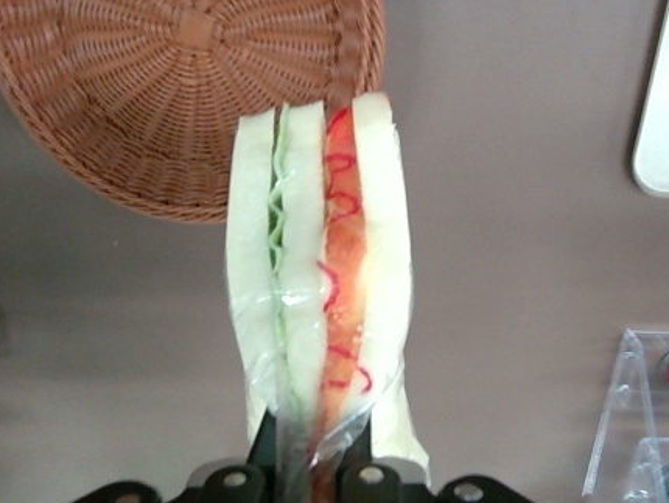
(1) Please report the distance between the lens and the basket seen at (178, 16). (in centimetres)
Solution: 47.1 cm from the camera.
(2) What's the camera depth reading for the spot at pixel (154, 179)? (in centimetres)
Solution: It's 51.3 cm away.
(3) Range to the spot at pixel (44, 489)? (in centimetres)
Solution: It's 70.8 cm away.
(4) How far away does the spot at pixel (643, 265) sit from the point where this was shot? (in centimetres)
Solution: The camera is 56.3 cm from the spot at pixel (643, 265).
(5) Tell me the distance from the viewpoint to the spot at pixel (651, 243). (in centimetres)
Solution: 55.3 cm from the camera.
(6) Looking at this photo, what's the depth of the spot at pixel (593, 44)? (in centimetres)
Solution: Close to 48.0 cm.
